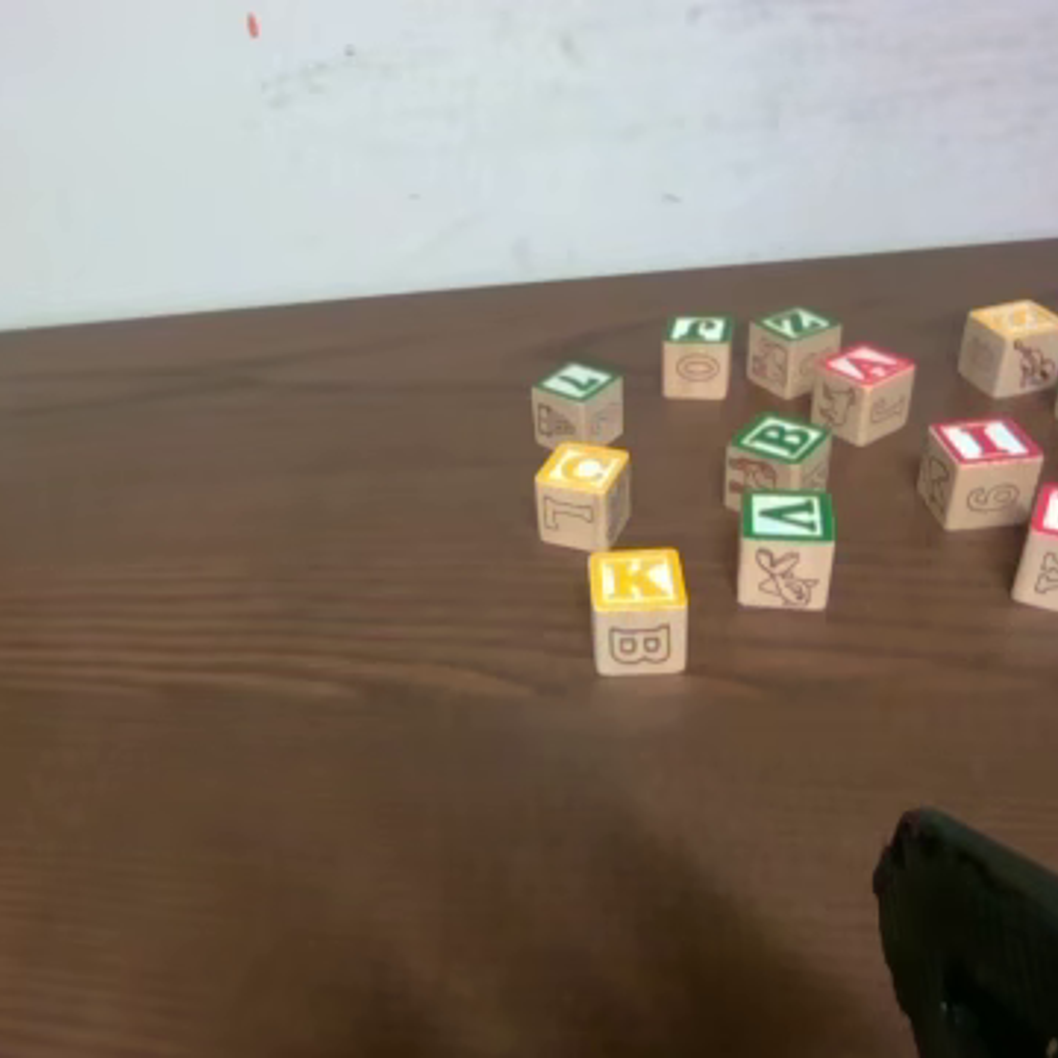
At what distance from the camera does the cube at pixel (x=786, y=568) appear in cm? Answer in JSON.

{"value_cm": 32.7}

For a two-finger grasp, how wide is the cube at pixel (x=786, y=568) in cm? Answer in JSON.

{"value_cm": 2.9}

